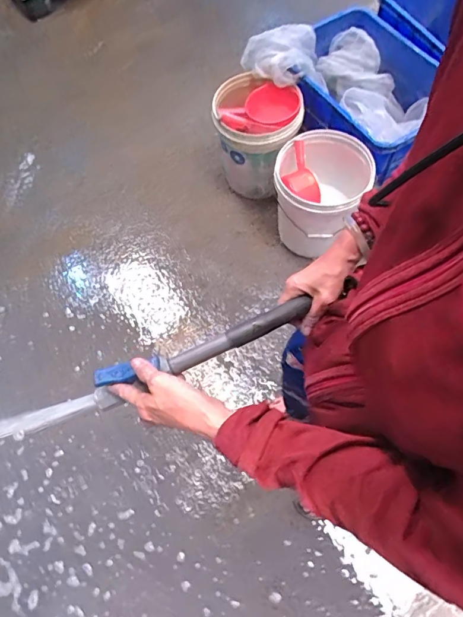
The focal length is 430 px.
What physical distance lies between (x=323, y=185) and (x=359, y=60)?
0.639m

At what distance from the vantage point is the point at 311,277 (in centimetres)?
52.3

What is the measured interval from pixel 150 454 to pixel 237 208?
3.440 feet

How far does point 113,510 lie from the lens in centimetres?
132.0

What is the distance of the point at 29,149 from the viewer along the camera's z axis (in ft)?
6.902

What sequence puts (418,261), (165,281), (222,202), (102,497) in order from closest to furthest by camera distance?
(418,261)
(102,497)
(165,281)
(222,202)

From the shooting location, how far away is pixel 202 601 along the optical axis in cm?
120.0

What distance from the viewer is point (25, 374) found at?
150.0cm

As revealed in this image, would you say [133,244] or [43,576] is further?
[133,244]

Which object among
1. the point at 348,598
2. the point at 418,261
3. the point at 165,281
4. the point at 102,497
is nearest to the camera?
the point at 418,261

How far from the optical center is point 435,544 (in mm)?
288

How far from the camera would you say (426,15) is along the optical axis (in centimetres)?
196.3

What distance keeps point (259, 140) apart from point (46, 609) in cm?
159.4

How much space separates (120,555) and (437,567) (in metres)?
1.211

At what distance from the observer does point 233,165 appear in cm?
165.8

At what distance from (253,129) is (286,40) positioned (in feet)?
1.636

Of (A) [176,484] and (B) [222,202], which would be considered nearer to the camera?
(A) [176,484]

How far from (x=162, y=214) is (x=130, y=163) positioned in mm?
354

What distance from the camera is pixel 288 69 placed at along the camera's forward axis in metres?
1.525

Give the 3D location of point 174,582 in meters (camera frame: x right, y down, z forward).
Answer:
(-0.161, 0.778, 1.221)

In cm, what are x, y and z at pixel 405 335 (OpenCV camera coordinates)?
(11.1, 1.7, 27.4)

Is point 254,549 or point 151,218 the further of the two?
point 151,218

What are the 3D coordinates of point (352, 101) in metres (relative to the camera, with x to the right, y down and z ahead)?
(0.434, -0.745, 1.544)
